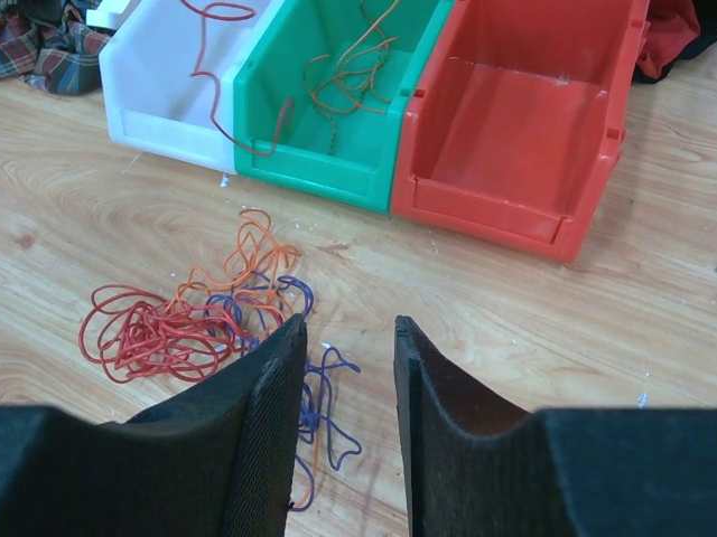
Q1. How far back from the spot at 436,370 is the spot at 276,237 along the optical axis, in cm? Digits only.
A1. 26.4

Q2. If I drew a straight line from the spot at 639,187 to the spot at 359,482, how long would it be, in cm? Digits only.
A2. 27.0

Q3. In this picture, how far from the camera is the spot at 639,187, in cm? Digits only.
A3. 32.7

